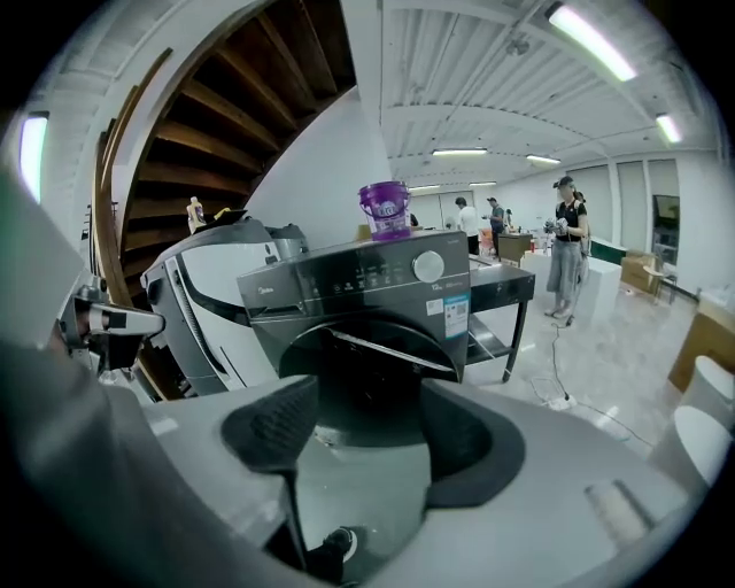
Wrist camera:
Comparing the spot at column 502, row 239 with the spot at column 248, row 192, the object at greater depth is the spot at column 502, row 239.
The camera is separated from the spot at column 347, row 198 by 5.2 feet.
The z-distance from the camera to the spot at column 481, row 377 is 3.8 feet.
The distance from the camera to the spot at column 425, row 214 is 18.1 feet.
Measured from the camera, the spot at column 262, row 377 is 2.2 feet away.
